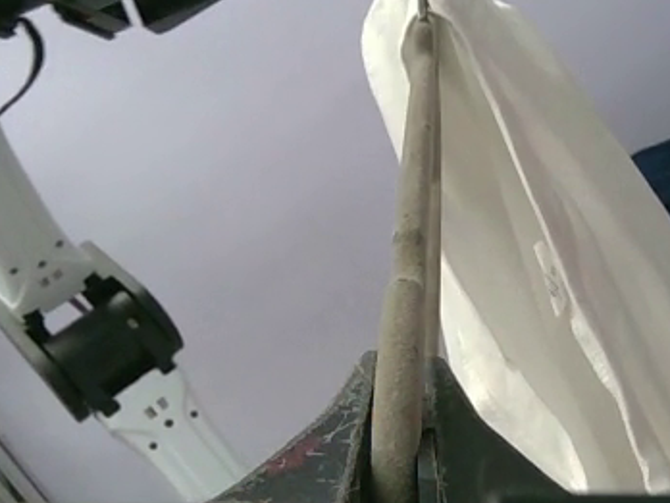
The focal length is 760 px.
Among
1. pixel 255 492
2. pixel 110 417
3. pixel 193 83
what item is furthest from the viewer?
pixel 193 83

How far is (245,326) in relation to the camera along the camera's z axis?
2.782ft

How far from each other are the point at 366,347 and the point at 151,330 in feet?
1.156

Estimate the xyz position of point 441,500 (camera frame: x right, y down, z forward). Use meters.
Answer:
(0.011, 0.026, 0.078)

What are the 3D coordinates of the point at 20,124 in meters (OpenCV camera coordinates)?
(-0.323, -0.131, 0.824)

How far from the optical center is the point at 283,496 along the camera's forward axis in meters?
0.083

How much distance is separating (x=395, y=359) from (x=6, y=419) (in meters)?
0.811

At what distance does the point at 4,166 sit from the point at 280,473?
468 millimetres

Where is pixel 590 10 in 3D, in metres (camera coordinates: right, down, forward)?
(0.296, -0.280, 0.853)

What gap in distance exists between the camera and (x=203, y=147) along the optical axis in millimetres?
835

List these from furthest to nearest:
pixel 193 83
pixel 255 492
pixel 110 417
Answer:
pixel 193 83 → pixel 110 417 → pixel 255 492

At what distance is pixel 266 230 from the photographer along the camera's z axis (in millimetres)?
844

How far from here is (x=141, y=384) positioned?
54.2 cm

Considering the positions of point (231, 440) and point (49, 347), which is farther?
point (231, 440)

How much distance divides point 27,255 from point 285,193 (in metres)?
0.352

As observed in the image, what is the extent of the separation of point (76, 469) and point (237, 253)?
0.288 metres

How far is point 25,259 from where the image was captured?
1.751ft

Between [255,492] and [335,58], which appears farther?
[335,58]

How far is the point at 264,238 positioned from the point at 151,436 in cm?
34.4

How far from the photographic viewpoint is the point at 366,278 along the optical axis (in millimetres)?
854

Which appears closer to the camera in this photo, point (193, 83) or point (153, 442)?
point (153, 442)

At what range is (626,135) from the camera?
34.04 inches

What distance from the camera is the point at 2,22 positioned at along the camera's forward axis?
0.385 meters
